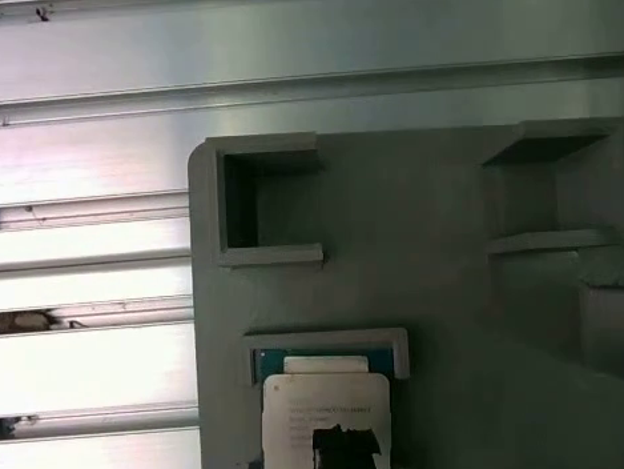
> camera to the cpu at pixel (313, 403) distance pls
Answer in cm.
I'd estimate 17.4 centimetres.
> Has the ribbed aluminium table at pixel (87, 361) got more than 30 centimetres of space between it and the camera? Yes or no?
no
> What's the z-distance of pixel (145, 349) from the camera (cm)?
Pixel (145, 349) sits about 19.7 centimetres away.
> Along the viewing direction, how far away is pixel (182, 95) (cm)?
The camera is 20.3 centimetres from pixel (182, 95).
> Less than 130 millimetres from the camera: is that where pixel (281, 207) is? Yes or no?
no
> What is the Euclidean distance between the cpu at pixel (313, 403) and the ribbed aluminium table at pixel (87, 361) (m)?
roughly 0.089 metres
